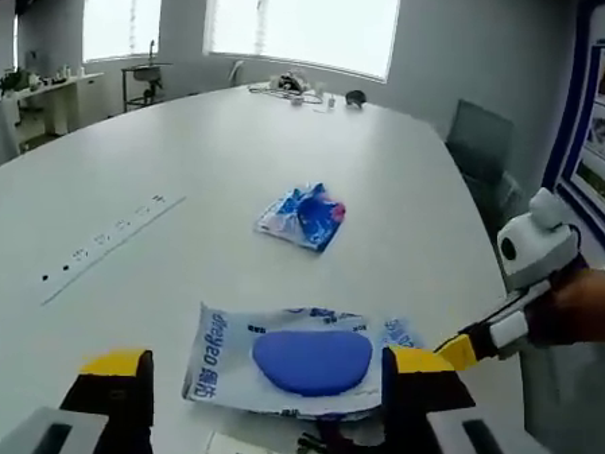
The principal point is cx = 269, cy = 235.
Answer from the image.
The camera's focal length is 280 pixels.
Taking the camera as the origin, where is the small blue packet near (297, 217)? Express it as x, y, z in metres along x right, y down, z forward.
[0.040, -0.014, 0.390]
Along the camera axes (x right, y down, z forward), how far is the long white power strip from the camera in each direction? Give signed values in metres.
[-0.217, 0.009, 0.370]
